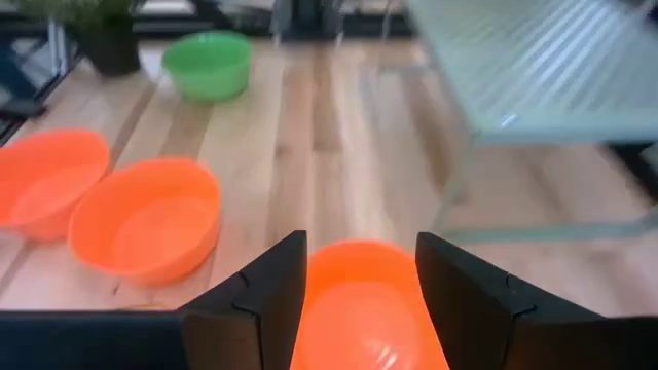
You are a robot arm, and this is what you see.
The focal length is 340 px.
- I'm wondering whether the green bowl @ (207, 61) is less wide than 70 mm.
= no
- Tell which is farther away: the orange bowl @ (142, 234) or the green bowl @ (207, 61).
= green bowl
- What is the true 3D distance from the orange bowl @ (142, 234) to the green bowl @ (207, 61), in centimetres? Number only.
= 30.1
